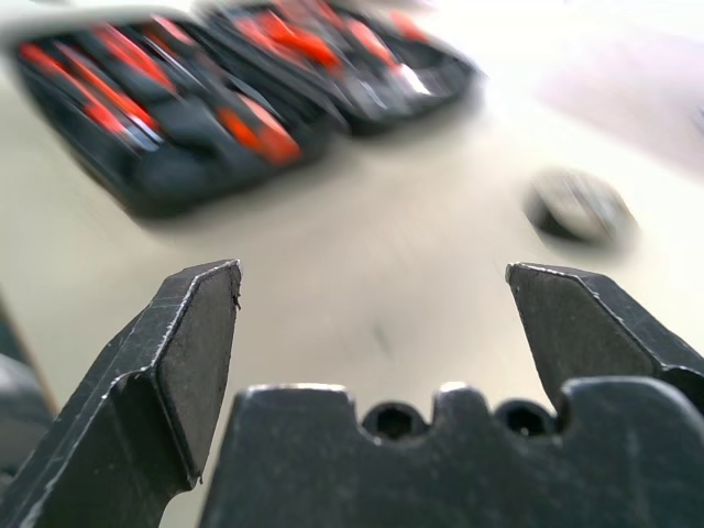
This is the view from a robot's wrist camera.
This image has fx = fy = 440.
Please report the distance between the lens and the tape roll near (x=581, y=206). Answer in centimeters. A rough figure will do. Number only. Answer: 22
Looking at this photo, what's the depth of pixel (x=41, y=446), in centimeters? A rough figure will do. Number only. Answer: 5
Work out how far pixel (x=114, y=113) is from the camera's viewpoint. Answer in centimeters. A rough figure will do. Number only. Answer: 25
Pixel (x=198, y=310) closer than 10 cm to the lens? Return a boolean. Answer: true
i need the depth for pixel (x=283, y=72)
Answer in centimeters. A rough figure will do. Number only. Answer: 28
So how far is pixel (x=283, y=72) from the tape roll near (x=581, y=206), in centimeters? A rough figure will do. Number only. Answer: 20
